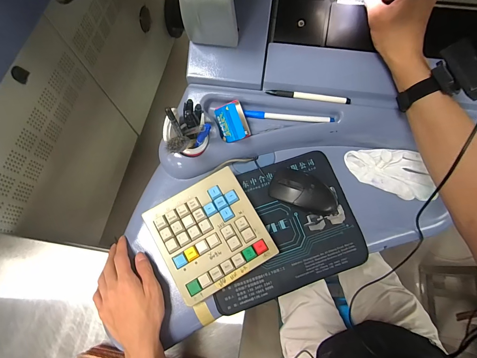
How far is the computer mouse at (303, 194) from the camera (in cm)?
42.2
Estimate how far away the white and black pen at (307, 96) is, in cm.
41.2
